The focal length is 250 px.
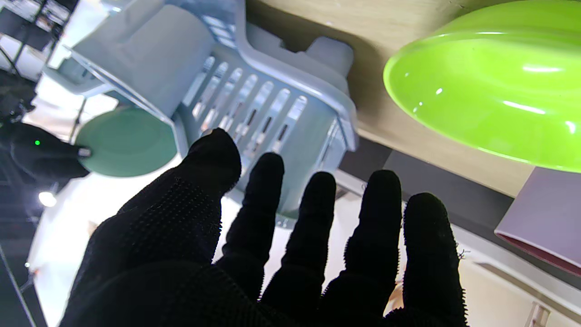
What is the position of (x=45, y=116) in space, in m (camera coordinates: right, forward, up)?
(-2.283, 2.360, 0.492)

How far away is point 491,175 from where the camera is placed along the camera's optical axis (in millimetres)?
395

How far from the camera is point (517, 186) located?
1.257 feet

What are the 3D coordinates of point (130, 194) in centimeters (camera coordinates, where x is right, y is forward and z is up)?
(-58.6, 95.6, -10.2)

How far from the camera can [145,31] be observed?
241 mm

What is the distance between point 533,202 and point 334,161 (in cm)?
26.6

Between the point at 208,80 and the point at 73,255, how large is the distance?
117.0 cm

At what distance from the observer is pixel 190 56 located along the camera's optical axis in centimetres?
25.6

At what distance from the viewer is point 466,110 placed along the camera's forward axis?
0.652 feet

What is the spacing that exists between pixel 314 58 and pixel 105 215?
109.0 cm

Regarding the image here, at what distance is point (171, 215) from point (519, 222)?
10.13 inches

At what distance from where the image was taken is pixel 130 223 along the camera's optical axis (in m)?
0.06

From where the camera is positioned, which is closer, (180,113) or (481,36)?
(481,36)

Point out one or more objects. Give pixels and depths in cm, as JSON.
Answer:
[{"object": "cup", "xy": [544, 222], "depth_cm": 18.4}, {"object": "bowl", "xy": [494, 86], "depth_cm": 18.5}]

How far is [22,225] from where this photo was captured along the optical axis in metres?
2.90

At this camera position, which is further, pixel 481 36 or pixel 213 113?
pixel 213 113

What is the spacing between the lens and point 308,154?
25.2 cm

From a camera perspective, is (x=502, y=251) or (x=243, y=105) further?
(x=502, y=251)
